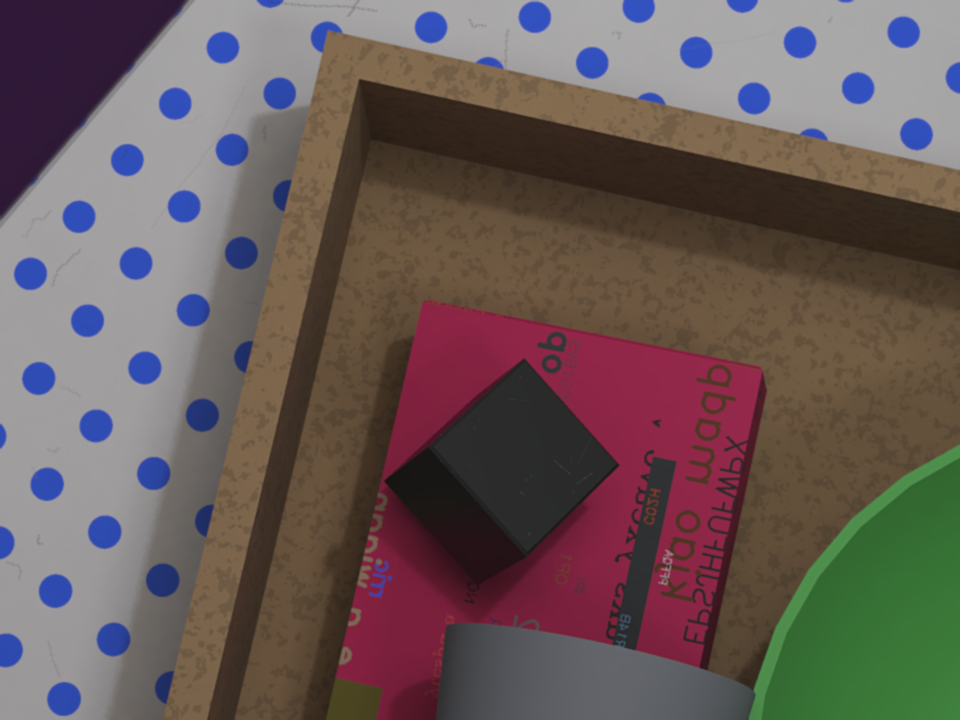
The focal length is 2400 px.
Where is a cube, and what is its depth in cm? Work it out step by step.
Position in the image: (502, 473)
Edges: (433, 536), (572, 412)
Size in the image = sqrt((572 - 433)^2 + (536 - 412)^2) = 186 px
Real size: about 4.8 cm
Depth = focal length * real size / size in the image = 2400 * 4.8 / 186 = 61.9 cm
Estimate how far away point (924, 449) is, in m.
0.67
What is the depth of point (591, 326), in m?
0.67
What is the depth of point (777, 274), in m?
0.67
